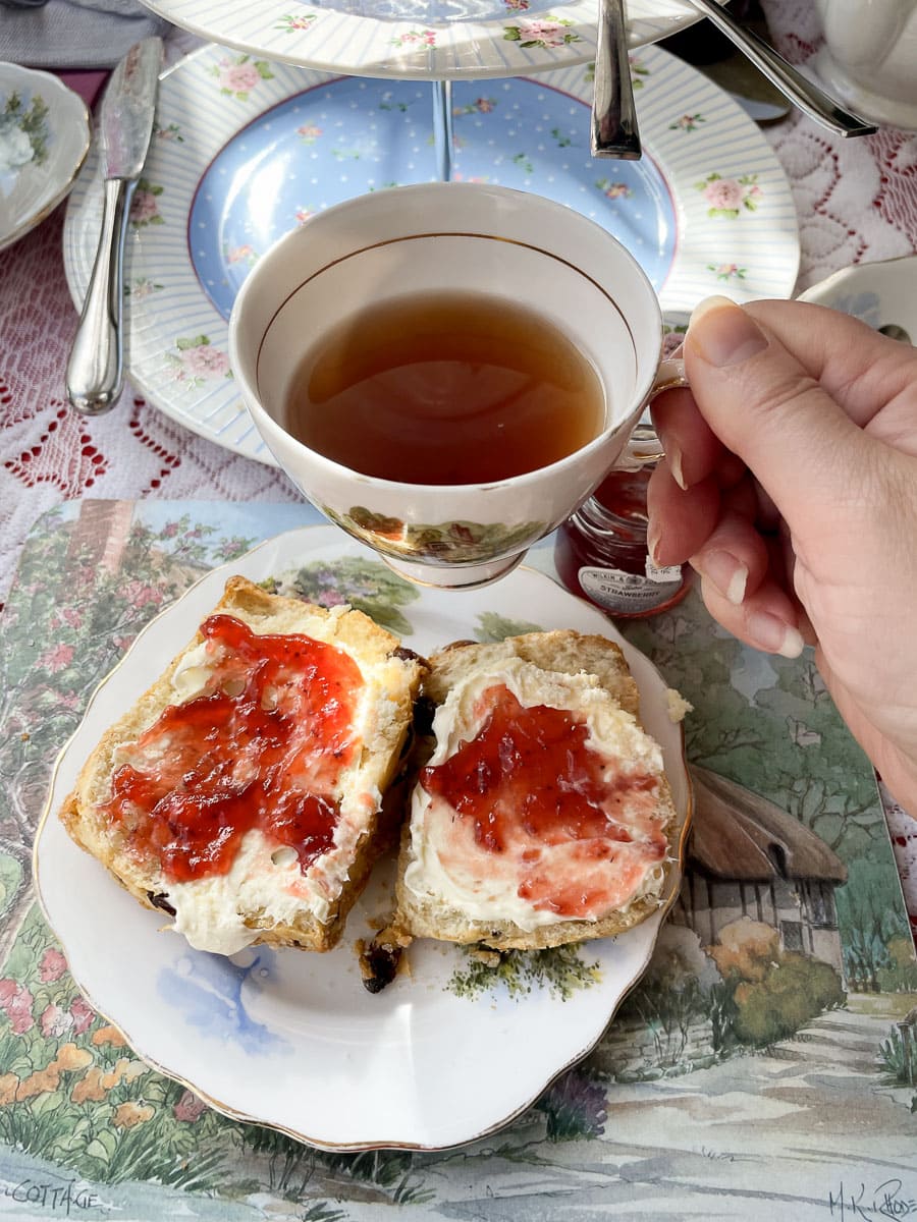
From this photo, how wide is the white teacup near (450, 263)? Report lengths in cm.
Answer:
10 cm
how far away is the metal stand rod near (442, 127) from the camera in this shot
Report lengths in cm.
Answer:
42 cm
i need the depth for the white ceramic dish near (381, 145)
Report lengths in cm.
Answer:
48 cm
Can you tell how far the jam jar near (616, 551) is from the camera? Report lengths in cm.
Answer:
39 cm
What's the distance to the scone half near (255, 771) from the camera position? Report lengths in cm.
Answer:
35 cm
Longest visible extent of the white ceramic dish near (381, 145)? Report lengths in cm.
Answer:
25 cm
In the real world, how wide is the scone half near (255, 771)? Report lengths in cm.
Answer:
7 cm
